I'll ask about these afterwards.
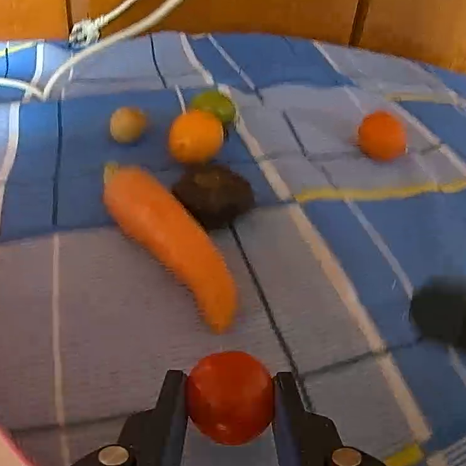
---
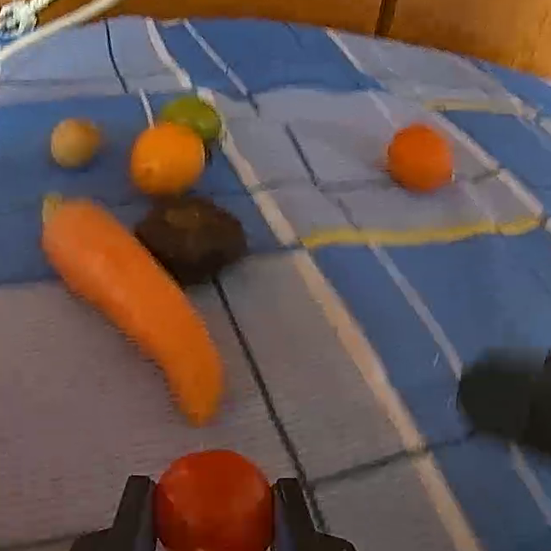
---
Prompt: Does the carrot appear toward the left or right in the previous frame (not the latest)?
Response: left

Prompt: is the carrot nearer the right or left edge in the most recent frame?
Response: left

